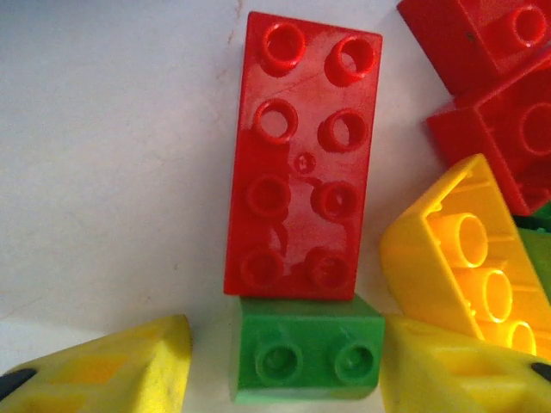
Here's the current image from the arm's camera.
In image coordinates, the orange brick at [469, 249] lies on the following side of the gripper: right.
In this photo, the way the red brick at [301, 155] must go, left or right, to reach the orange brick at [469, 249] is right.
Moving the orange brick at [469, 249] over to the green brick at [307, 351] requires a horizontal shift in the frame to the left.
